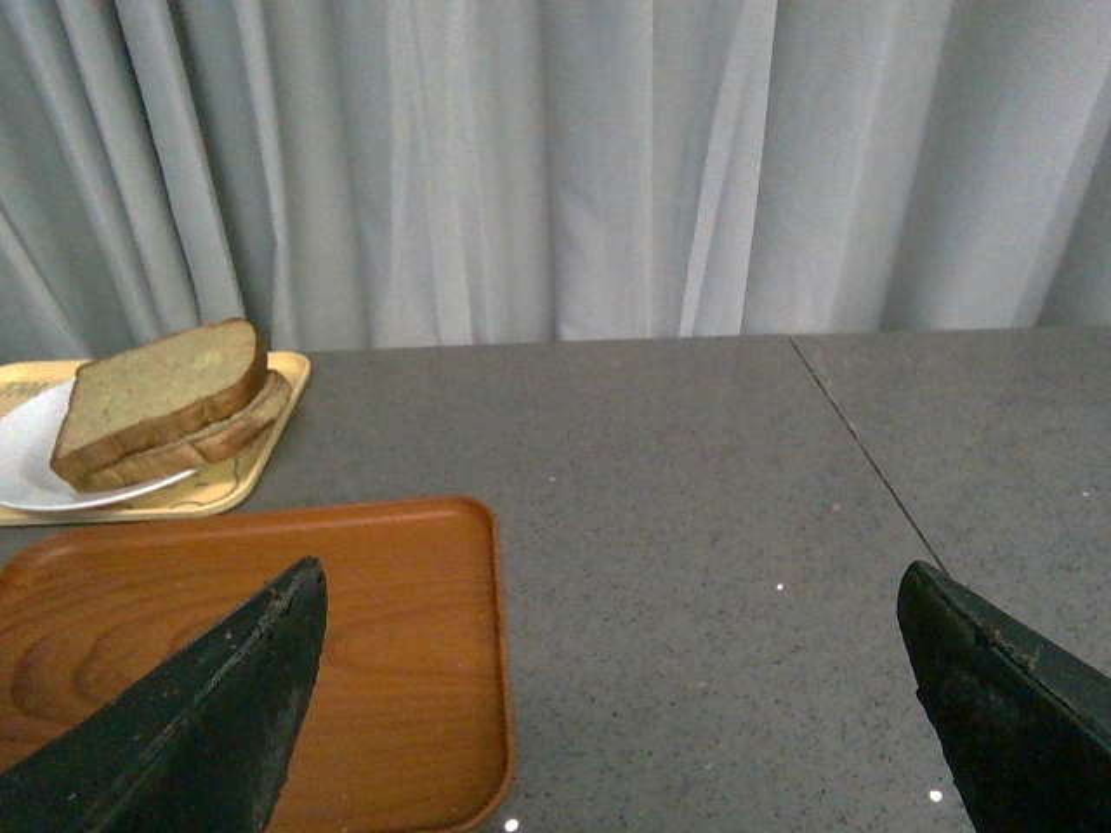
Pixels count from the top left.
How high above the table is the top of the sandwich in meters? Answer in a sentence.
The top of the sandwich is 0.084 m above the table.

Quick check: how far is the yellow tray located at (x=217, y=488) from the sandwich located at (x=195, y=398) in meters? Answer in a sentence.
From the yellow tray located at (x=217, y=488) to the sandwich located at (x=195, y=398) it is 0.070 m.

